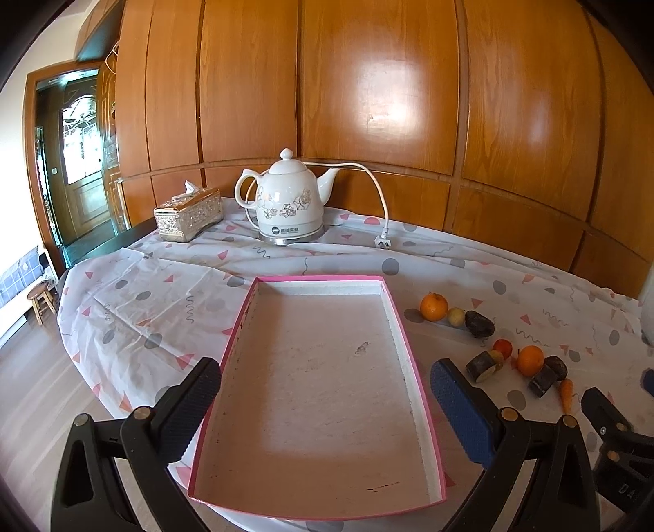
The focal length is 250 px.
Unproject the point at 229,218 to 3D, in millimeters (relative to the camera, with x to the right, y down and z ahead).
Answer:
(-272, -190, 662)

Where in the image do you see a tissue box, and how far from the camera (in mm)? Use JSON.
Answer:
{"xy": [188, 213], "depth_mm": 535}

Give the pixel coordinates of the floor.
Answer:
(33, 368)

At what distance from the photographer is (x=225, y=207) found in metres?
0.699

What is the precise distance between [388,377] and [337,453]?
9.8 centimetres

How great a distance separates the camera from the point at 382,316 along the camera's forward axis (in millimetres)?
324

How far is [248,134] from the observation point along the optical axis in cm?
58.9

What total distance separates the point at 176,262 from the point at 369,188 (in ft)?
1.520

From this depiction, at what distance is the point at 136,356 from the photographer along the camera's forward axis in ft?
0.824

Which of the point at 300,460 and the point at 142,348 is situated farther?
the point at 142,348

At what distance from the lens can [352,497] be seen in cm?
14.3

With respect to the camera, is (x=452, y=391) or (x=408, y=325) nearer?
(x=452, y=391)

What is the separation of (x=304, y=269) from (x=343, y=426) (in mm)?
277

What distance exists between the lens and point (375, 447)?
18.2 cm

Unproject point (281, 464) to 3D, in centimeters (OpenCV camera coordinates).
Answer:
(-3.7, 14.8, 16.8)

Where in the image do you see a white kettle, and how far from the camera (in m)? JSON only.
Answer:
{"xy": [288, 205], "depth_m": 0.474}

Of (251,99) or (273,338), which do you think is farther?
(251,99)

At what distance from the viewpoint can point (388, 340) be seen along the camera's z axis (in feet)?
0.947

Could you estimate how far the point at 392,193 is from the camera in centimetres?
54.1

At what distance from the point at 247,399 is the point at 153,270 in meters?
0.387

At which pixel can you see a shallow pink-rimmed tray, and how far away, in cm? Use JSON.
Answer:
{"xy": [393, 311], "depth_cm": 29.2}
